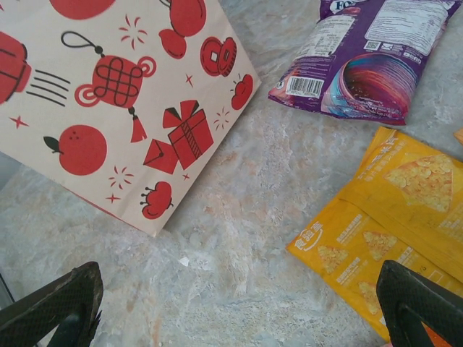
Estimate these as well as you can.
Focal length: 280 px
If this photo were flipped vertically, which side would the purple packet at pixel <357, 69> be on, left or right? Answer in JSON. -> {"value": "right"}
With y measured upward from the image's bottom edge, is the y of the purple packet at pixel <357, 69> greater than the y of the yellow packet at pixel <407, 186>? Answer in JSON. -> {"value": "yes"}
